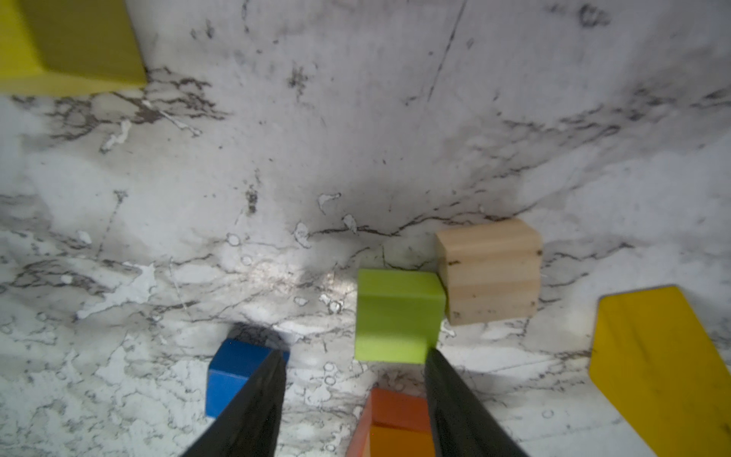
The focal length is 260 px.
lens-to-lime green block seen at [402, 299] distance	87 mm
the lime green block seen at [402, 299]_width	30 mm
front-most of the blue cube seen at [240, 357], the tan cube seen at [491, 256]	the tan cube
